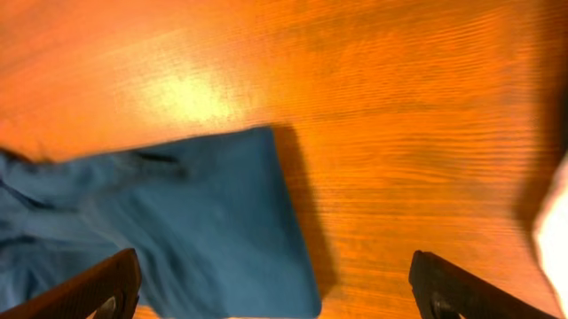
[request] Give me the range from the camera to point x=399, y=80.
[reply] 18.5 cm
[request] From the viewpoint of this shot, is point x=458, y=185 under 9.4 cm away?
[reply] no
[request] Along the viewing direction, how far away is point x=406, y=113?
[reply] 18.8 cm
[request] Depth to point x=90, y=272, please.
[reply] 7.3 cm
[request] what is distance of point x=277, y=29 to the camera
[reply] 20.5 cm
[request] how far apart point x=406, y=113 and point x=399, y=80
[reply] 2.2 cm
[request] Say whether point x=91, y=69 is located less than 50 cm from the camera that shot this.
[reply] yes
